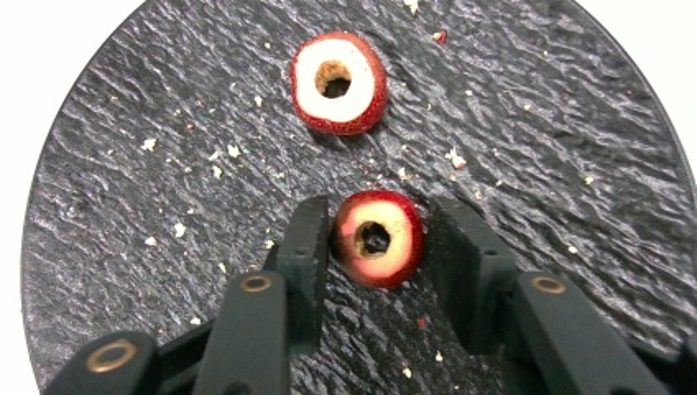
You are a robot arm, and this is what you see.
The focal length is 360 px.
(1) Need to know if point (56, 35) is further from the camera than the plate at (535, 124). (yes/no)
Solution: yes
